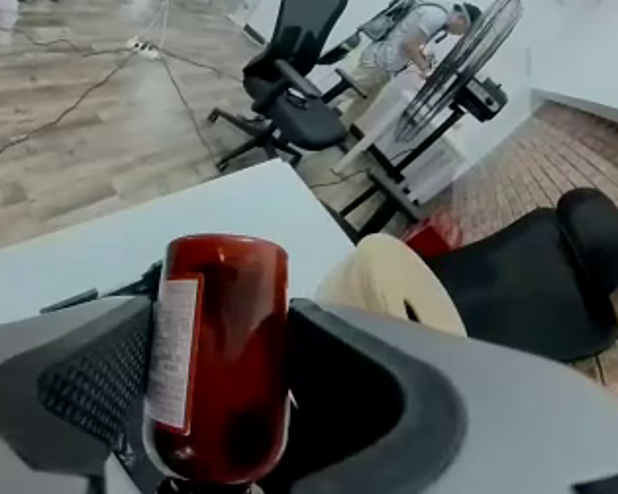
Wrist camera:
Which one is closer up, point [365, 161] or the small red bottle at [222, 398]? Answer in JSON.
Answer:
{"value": "small red bottle at [222, 398]"}
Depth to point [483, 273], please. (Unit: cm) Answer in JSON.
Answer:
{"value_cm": 90.0}
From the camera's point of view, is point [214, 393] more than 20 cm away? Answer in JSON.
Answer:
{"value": false}
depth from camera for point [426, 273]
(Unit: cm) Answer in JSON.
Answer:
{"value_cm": 43.0}
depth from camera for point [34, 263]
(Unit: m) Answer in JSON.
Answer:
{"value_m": 0.189}
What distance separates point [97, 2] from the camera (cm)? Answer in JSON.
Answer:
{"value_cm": 133.6}
